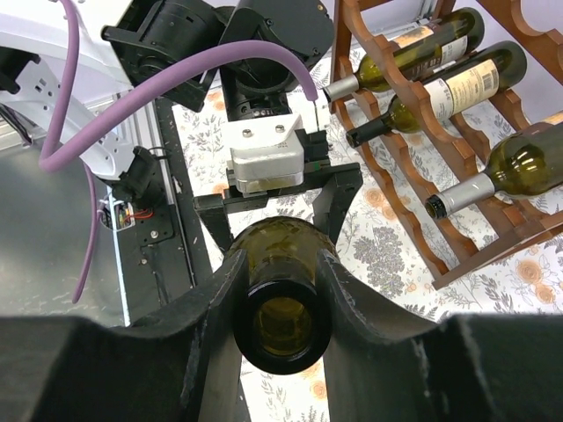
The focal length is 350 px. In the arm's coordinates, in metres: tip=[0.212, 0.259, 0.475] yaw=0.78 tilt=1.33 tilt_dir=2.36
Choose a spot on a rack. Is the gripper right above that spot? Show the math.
Rack: at (521, 226)
Spot straight below the gripper: (280, 259)
Error right in the picture ~ 0.231 m
Error up in the picture ~ 0.091 m
Picture right, in the arm's axes = (cos(yaw), sin(yaw)) = (cos(0.78), sin(0.78)) = (0.711, 0.703)
Picture up, in the arm's axes = (-sin(yaw), cos(yaw)) = (-0.703, 0.711)
Move = error right * picture right + error up * picture up = 0.231 * (0.711, 0.703) + 0.091 * (-0.703, 0.711) = (0.100, 0.227) m
Goal = tip + move = (0.212, 0.259) + (0.100, 0.227) = (0.312, 0.486) m
Distance to move = sqrt(0.100**2 + 0.227**2) = 0.248 m
Lined up (within 0.02 m)? 0.248 >= 0.02, so no
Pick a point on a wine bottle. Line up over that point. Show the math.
Wine bottle: at (282, 320)
Spot straight below the gripper: (280, 259)
Error right in the picture ~ 0.002 m
Error up in the picture ~ -0.028 m
Picture right, in the arm's axes = (cos(yaw), sin(yaw)) = (cos(0.78), sin(0.78)) = (0.711, 0.703)
Picture up, in the arm's axes = (-sin(yaw), cos(yaw)) = (-0.703, 0.711)
Move = error right * picture right + error up * picture up = 0.002 * (0.711, 0.703) + (-0.028) * (-0.703, 0.711) = (0.021, -0.019) m
Goal = tip + move = (0.212, 0.259) + (0.021, -0.019) = (0.233, 0.240) m
Distance to move = sqrt(0.021**2 + (-0.019)**2) = 0.028 m
Lined up already (within 0.02 m)? 0.028 >= 0.02, so no
